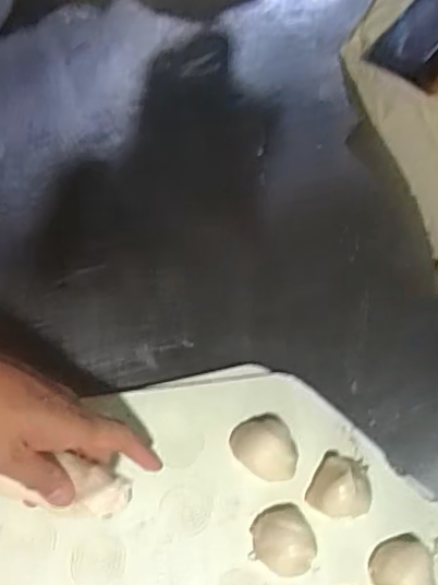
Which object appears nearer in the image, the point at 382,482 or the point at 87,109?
the point at 382,482

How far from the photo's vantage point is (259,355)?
588 millimetres

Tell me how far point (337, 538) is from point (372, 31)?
18.12 inches

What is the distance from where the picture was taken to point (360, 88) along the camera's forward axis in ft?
2.222

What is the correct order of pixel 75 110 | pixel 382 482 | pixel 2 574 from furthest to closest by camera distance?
pixel 75 110, pixel 382 482, pixel 2 574

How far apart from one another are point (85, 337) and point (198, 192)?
168 millimetres

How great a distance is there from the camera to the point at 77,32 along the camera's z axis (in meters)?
0.683

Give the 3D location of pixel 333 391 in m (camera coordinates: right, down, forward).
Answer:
(0.096, 0.086, 0.581)

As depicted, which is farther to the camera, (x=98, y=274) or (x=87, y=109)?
(x=87, y=109)

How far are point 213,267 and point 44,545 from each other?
0.275 meters

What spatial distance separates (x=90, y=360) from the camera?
56.5 centimetres

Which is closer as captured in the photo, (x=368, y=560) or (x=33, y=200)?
(x=368, y=560)

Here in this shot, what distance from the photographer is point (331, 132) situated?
2.202 feet

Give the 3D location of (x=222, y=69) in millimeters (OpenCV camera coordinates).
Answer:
(0, -208, 698)

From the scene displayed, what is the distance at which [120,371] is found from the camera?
1.856 feet

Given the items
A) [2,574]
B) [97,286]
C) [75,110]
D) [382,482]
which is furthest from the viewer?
[75,110]

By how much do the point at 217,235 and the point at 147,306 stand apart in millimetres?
91

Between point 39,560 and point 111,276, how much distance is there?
24.7 cm

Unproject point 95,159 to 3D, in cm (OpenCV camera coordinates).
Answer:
(-11.6, -11.8, 64.9)

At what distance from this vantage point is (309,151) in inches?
26.07

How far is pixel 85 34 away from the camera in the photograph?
0.684m

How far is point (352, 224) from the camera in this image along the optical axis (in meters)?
0.640

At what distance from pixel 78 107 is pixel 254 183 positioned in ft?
0.594
